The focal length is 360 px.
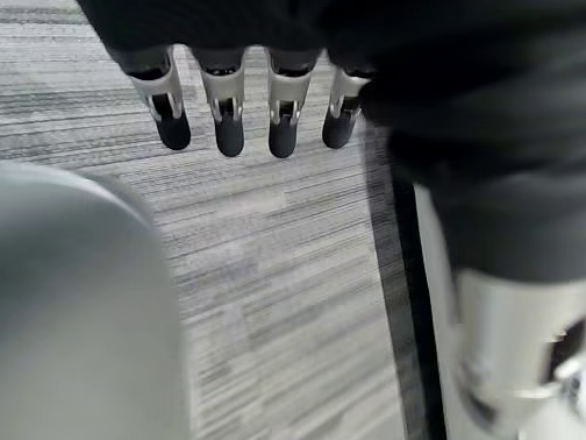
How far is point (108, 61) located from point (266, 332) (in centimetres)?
54.9

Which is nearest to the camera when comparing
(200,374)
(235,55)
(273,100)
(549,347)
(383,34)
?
(383,34)

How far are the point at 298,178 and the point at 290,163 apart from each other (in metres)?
0.04

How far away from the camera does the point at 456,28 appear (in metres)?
0.05

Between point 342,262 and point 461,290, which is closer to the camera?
point 461,290

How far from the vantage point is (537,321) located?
0.08 m

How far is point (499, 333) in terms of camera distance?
8.2 cm

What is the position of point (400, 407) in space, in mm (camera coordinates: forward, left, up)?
(920, -272, -478)

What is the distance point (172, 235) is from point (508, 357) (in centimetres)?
59.4

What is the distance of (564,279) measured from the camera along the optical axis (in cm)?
7.0

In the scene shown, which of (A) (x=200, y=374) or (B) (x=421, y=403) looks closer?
(A) (x=200, y=374)

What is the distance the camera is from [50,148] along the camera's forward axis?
0.53 metres

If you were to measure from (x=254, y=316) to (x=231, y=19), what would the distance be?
2.215 feet

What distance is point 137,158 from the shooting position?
1.929 ft

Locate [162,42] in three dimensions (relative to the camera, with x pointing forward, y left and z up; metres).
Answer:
(0.085, 0.031, 0.041)

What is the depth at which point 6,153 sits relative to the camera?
49.9 centimetres

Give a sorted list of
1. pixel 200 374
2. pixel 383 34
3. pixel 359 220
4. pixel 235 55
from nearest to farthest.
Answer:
1. pixel 383 34
2. pixel 235 55
3. pixel 200 374
4. pixel 359 220

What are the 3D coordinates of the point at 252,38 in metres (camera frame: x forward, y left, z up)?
(0.083, 0.009, 0.040)

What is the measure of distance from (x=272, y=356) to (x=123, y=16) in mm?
729

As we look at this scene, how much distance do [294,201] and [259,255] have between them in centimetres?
13.3

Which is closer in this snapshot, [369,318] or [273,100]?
[273,100]

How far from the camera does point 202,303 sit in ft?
2.14

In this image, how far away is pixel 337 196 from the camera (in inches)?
31.65
